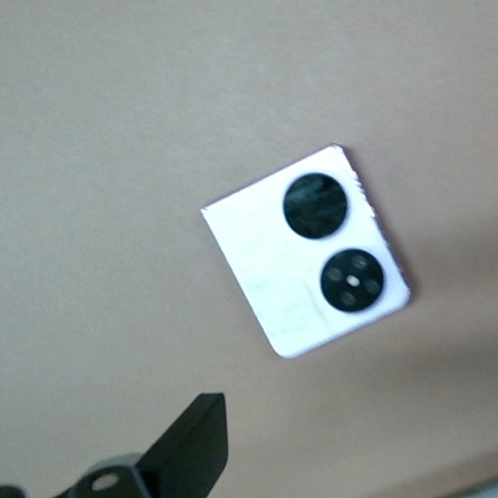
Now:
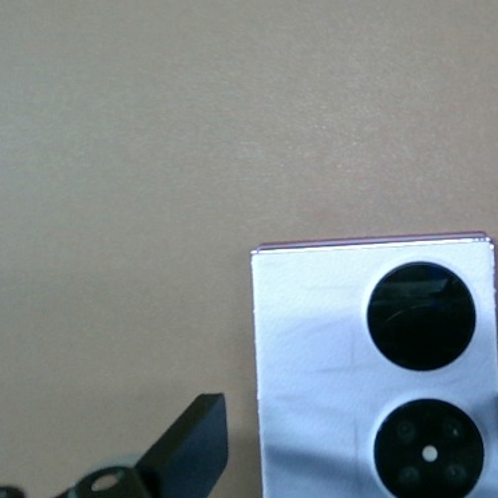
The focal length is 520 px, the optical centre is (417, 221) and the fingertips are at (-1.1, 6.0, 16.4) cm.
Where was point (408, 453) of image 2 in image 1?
[341, 285]
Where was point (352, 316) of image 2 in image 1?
[277, 222]
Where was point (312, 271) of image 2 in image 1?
[242, 205]
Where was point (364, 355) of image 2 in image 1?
[293, 241]
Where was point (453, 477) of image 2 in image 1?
[371, 288]
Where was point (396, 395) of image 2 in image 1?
[321, 256]
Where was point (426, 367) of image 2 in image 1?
[330, 233]
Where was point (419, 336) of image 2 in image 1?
[319, 218]
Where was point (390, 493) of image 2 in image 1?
[340, 311]
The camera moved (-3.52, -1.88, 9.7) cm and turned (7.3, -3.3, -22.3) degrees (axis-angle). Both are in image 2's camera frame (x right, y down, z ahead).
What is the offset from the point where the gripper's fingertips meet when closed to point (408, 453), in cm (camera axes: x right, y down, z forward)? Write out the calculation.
Match in image 1: (341, 285)
Lens distortion: small
Corrected for the turn = (341, 285) rotated by (-7.3, 3.3, 22.3) degrees = (338, 323)
Disparity in y = 323 − 453 = -130 px
Pixels from centre = 323 − 221 = 102 px
Depth = (focal length × move down − pixels from centre × move ahead) / disparity = (520 × (-1.88) − 102 × 9.7) / (-130) = (-977.6 − 989.4) / (-130) = -1967 / (-130) = 15.1 cm
Right of the camera = (x − centre x) × depth / focal length = (408 − 417) × 15.1 / 520 = -0.3 cm
Down from the camera = (y − centre y) × depth / focal length = (453 − 221) × 15.1 / 520 = 6.7 cm
Offset = (right, down, depth) − fingertips = (-0.3, 6.7, 15.1) − (-1.1, 6.0, 16.4) = (0.8, 0.7, -1.3) cm
Would the fingertips close on that exact spot? yes
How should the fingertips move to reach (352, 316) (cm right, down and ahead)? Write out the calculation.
Match in image 1: (277, 222)
Lens distortion: small
Corrected for the turn = (277, 222) rotated by (-7.3, 3.3, 22.3) degrees = (305, 239)
Disparity in y = 239 − 316 = -77 px
Pixels from centre = 239 − 221 = 18 px
Depth = (focal length × move down − pixels from centre × move ahead) / disparity = (520 × (-1.88) − 18 × 9.7) / (-77) = (-977.6 − 174.6) / (-77) = -1152.2 / (-77) = 15.0 cm
Right of the camera = (x − centre x) × depth / focal length = (352 − 417) × 15.0 / 520 = -1.9 cm
Down from the camera = (y − centre y) × depth / focal length = (316 − 221) × 15.0 / 520 = 2.7 cm
Offset = (right, down, depth) − fingertips = (-1.9, 2.7, 15.0) − (-1.1, 6.0, 16.4) = (-0.8, -3.3, -1.4) cm
Would the fingertips close on that exact spot? no
